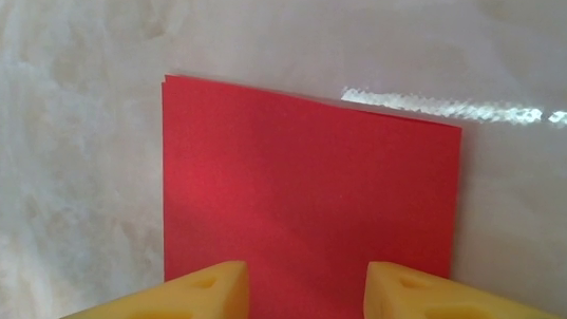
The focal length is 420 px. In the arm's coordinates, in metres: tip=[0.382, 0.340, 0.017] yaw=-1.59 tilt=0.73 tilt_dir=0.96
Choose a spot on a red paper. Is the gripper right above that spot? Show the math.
Red paper: at (308, 190)
Where the gripper would land: (328, 270)
Error right in the picture ≈ -0.005 m
Error up in the picture ≈ 0.019 m
Picture right, in the arm's axes = (cos(yaw), sin(yaw)) = (cos(-1.59), sin(-1.59)) = (-0.019, -1.000)
Picture up, in the arm's axes = (-sin(yaw), cos(yaw)) = (1.000, -0.019)
Move = error right * picture right + error up * picture up = -0.005 * (-0.019, -1.000) + 0.019 * (1.000, -0.019) = (0.019, 0.005) m
New position = tip + move = (0.382, 0.340) + (0.019, 0.005) = (0.401, 0.345) m
Length of the move = sqrt(0.019^2 + 0.005^2) = 0.01965 m
Lined up (within 0.02 m)? 0.01965 < 0.02, so yes
